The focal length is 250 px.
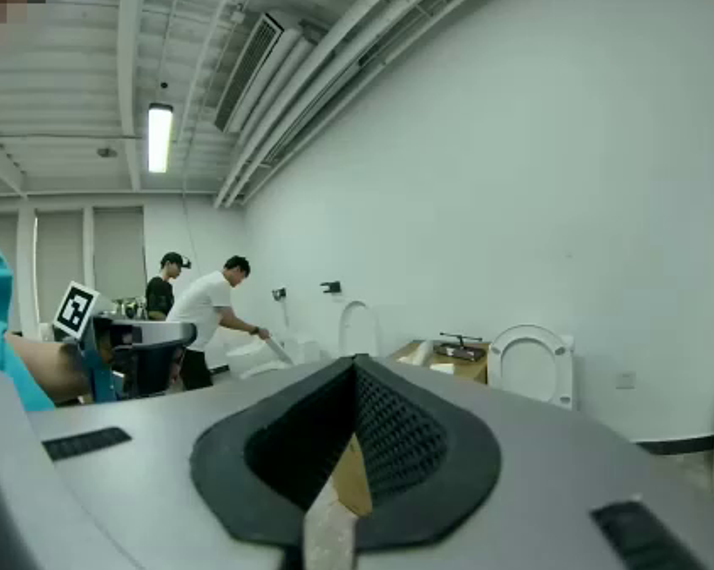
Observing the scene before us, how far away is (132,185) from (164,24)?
248.3cm

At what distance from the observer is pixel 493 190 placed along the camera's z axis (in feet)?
3.71

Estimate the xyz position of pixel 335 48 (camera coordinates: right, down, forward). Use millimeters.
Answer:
(-146, -1602, 1285)

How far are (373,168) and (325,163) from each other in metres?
0.62

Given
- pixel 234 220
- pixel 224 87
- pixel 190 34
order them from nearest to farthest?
pixel 190 34, pixel 224 87, pixel 234 220

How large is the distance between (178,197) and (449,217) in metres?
3.88

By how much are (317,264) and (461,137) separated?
1.70 metres

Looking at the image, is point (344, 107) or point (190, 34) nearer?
point (190, 34)

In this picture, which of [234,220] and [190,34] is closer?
[190,34]

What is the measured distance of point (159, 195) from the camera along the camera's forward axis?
3.10 m

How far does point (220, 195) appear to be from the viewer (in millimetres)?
3173

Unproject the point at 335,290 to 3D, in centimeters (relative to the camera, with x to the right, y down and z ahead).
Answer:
(-18.6, 4.8, 227.6)

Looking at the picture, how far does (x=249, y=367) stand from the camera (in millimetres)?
2893

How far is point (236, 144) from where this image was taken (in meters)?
2.62

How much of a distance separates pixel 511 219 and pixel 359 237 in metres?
1.12

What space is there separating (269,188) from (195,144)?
1.07 meters

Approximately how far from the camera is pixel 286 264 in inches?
116.92

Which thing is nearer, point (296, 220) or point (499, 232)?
point (499, 232)

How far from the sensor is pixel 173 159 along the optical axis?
255.2 centimetres

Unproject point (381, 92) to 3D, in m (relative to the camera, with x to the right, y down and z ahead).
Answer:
(0.181, -1.353, 1.483)

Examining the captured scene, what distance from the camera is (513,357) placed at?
1009 millimetres

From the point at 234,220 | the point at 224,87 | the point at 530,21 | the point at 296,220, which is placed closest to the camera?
the point at 530,21

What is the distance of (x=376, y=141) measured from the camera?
5.317 feet
